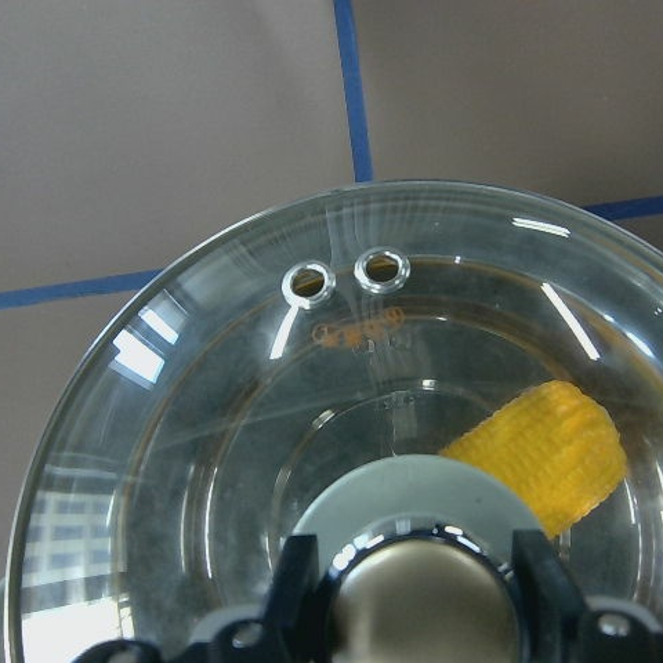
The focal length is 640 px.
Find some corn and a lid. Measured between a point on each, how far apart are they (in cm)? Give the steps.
Corn: at (550, 442), depth ≈ 23.3 cm
Lid: at (357, 323), depth ≈ 23.5 cm
Offset across the image ≈ 8.3 cm
Depth offset = 23.5 - 23.3 = 0.2 cm
Total distance = √(offset across the image² + depth offset²) = √(8.3² + 0.2²) = 8.3 cm
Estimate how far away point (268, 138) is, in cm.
36.0
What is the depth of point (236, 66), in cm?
36.9
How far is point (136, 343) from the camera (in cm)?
21.4
